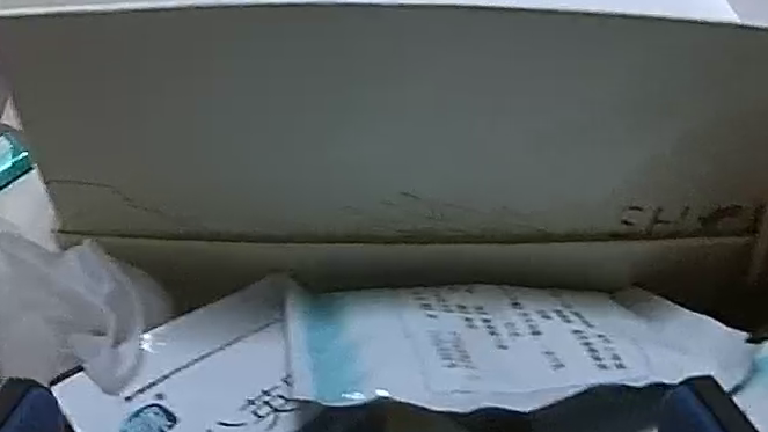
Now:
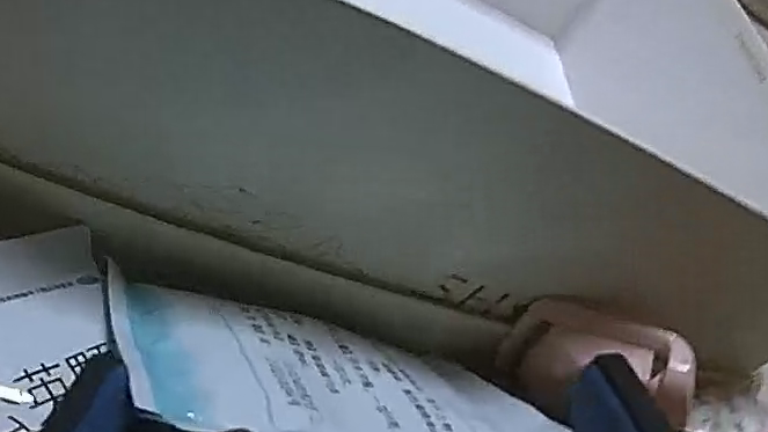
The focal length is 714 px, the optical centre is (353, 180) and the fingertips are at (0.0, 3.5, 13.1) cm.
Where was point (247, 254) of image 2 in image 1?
[436, 248]
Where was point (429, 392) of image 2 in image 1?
[601, 327]
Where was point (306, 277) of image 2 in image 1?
[496, 252]
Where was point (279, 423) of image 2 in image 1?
[435, 386]
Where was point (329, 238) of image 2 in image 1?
[501, 211]
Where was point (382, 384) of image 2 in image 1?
[551, 330]
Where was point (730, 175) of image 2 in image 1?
out of view
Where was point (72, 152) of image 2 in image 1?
[257, 212]
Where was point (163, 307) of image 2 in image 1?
[342, 313]
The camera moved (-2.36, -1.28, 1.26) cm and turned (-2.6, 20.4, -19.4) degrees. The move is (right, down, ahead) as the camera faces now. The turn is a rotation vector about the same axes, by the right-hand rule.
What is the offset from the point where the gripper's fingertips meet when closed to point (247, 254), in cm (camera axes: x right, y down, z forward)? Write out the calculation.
Same point in image 1: (436, 248)
Lens distortion: small
With the camera's turn undone = (436, 248) rotated by (2.6, -20.4, 19.4) degrees = (160, 198)
Shift in x = 160 - 247 = -87 px
Pixels from centre = 160 - 353 = -193 px
Depth = (focal length * move right - pixels from centre * move ahead) / shift = (714 * (-2.36) - (-193) * 1.26) / (-87) = (-1685.04 - (-243.18)) / (-87) = -1441.86 / (-87) = 16.6 cm
Right of the camera = (x - centre x) * depth / focal length = (247 - 353) * 16.6 / 714 = -2.5 cm
Down from the camera = (y - centre y) * depth / focal length = (254 - 180) * 16.6 / 714 = 1.7 cm
Offset = (right, down, depth) - fingertips = (-2.5, 1.7, 16.6) - (0.0, 3.5, 13.1) = (-2.5, -1.8, 3.5) cm
Between the fingers? no
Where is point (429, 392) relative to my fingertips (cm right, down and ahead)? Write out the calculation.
Same point in image 1: (601, 327)
Lens distortion: too large to triangulate
Estimated depth ~ 14.2 cm
Right of the camera ~ 1.6 cm
Down from the camera ~ 4.4 cm
Offset = (right, down, depth) - fingertips = (1.6, 4.4, 14.2) - (0.0, 3.5, 13.1) = (1.6, 0.9, 1.1) cm
Between the fingers? maybe
